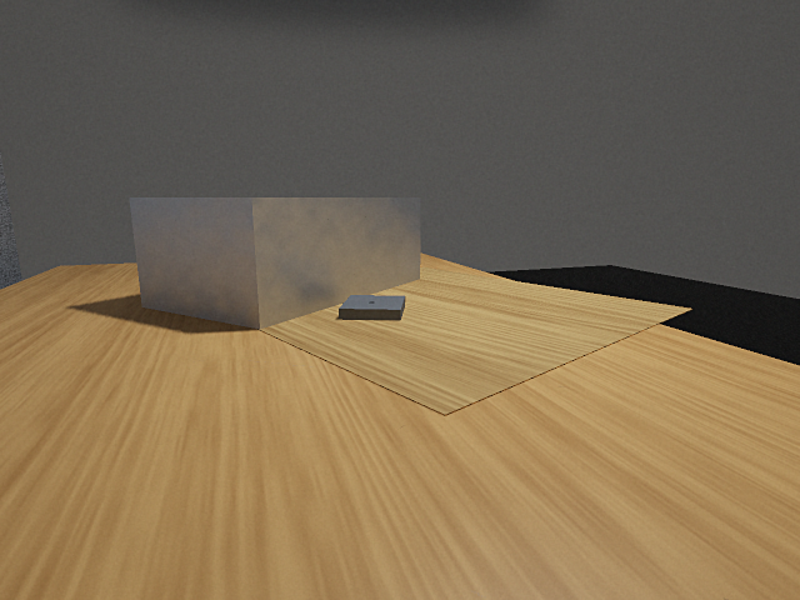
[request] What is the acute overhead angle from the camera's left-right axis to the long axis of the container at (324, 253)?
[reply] roughly 60 degrees
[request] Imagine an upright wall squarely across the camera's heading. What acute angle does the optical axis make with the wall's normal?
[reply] roughly 12 degrees
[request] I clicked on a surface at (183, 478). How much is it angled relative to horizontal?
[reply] roughly 0 degrees
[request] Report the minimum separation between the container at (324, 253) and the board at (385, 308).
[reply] roughly 13 millimetres
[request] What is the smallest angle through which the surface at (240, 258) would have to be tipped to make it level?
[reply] roughly 90 degrees
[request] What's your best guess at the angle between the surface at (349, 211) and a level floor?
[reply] roughly 90 degrees
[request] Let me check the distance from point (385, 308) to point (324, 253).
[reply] roughly 98 millimetres
